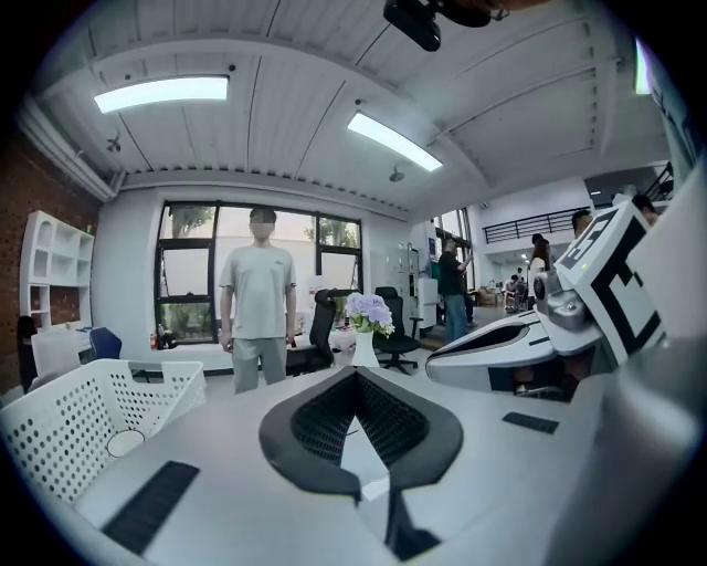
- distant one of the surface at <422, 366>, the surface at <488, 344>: The surface at <422, 366>
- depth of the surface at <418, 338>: 3.05 m
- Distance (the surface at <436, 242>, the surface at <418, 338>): 3.00 m
